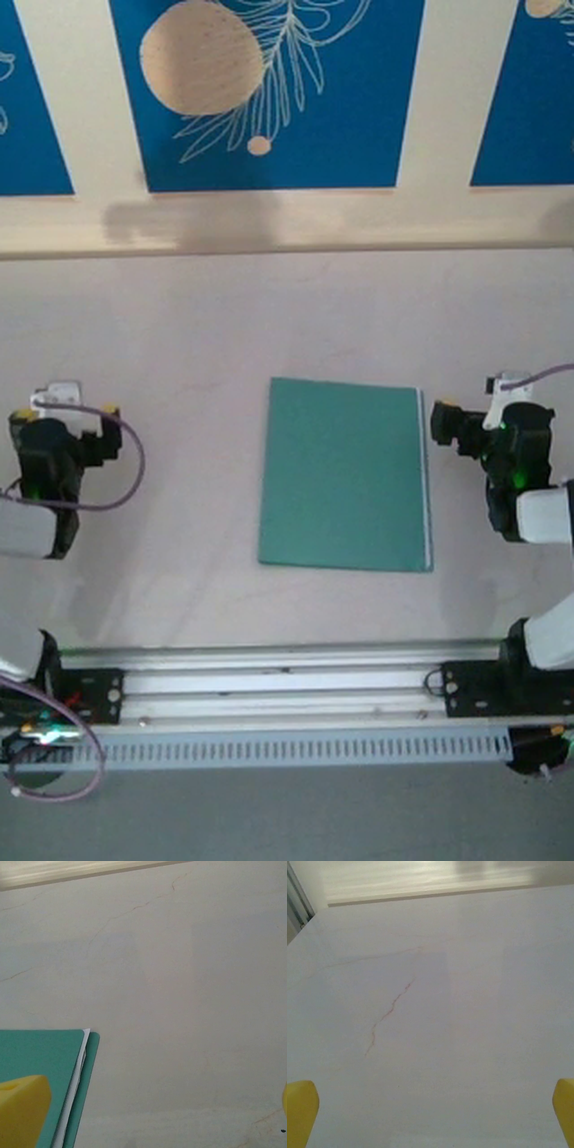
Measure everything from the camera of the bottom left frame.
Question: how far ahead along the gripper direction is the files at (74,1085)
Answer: 0.051 metres in the pointing direction.

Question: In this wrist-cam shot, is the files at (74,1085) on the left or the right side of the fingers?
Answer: Pretty sure it's left.

